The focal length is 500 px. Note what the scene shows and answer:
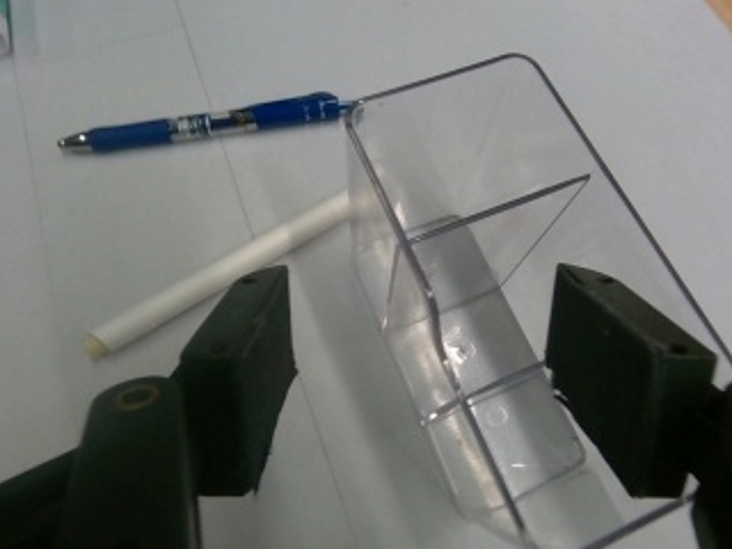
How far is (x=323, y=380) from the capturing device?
21.2cm

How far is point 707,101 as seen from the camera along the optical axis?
0.268 meters

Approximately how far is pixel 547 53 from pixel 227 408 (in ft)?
0.919

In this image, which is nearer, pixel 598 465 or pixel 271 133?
pixel 598 465

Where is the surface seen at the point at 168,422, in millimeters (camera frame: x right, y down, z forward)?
(-25, 19, 63)

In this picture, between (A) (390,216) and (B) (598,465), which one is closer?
(A) (390,216)

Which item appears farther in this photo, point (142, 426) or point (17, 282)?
point (17, 282)

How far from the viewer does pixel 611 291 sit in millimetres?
87

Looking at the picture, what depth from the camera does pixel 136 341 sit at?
0.217 metres

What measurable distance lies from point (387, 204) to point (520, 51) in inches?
8.01

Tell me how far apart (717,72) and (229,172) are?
0.275 meters

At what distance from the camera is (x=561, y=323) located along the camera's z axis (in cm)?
9.7

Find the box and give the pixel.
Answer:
(486,229)

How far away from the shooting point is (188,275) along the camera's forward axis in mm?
217

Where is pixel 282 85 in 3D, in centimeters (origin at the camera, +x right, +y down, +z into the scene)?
(-4.4, -10.1, 26.6)

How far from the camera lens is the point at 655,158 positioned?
0.836 feet

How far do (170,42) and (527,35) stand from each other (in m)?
0.201

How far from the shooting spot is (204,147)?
25.1 centimetres
